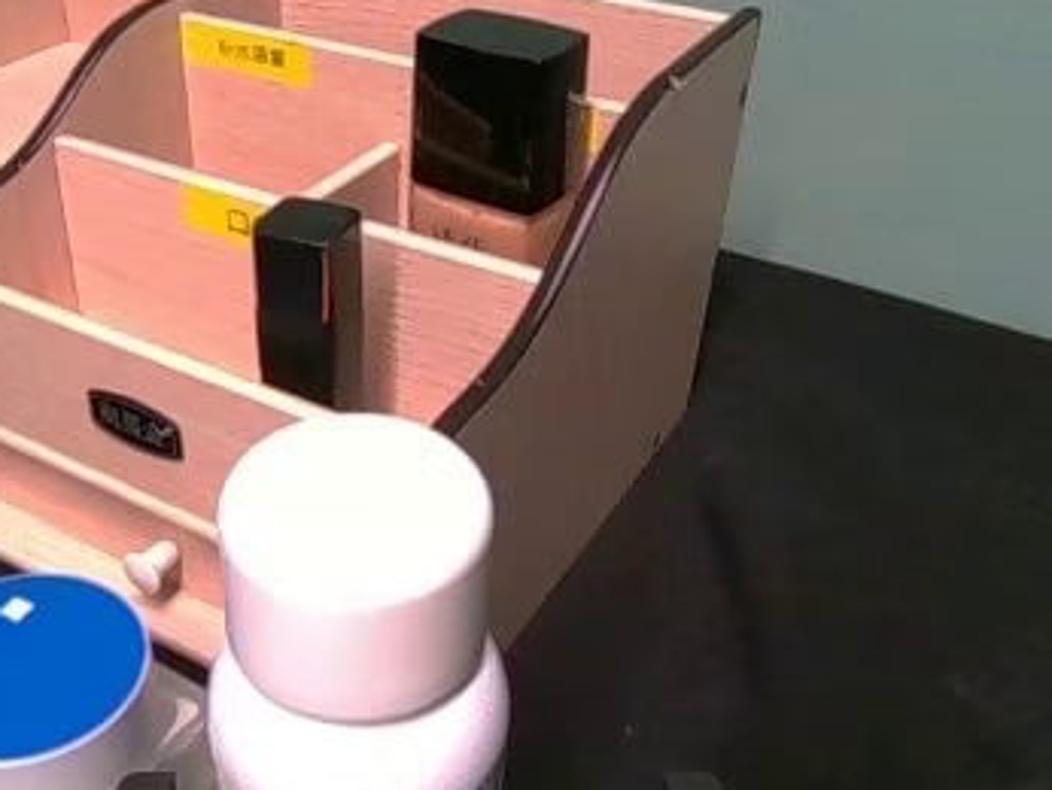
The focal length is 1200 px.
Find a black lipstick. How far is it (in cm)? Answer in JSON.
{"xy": [308, 293], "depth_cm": 26.3}
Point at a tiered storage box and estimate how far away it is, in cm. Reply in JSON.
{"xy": [603, 344], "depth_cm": 30.5}
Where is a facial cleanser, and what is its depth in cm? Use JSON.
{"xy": [357, 770], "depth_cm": 15.5}
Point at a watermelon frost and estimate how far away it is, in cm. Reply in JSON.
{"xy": [19, 718], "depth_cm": 23.5}
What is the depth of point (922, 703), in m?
0.306
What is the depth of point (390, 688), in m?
0.149
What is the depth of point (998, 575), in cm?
34.2
